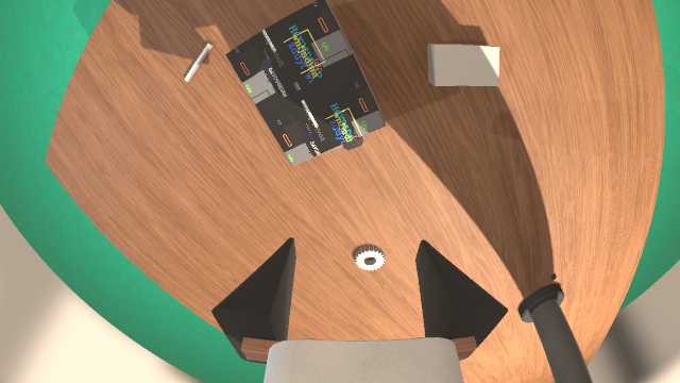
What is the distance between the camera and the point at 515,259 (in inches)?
12.15

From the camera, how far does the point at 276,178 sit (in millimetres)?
256

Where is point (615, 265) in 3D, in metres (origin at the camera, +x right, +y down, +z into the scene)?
(0.545, 0.146, 0.330)

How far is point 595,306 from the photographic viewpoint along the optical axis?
1.344ft

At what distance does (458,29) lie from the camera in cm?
17.6

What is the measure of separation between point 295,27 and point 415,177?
170mm

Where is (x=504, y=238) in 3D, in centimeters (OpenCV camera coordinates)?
(20.0, 5.8, 28.9)

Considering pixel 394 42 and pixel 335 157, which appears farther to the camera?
pixel 335 157

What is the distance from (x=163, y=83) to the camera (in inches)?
8.07

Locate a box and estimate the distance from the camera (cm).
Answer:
(307, 83), 15.4 cm

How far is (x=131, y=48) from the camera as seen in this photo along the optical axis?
184 mm

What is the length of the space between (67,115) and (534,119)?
0.535 metres

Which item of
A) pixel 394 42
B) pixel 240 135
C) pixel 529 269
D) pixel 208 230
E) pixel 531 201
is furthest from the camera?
pixel 529 269

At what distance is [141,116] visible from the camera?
0.729ft

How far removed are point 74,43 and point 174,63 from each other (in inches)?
64.78

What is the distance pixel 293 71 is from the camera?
0.150 meters

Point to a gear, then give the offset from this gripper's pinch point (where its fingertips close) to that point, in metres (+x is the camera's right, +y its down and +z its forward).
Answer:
[367, 253], offset (0.021, 0.039, 0.160)

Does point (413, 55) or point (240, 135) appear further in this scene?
point (240, 135)

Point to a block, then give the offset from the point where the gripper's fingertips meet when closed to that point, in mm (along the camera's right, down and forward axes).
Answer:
(463, 65), offset (83, -123, 40)

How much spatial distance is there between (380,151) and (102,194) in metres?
0.369
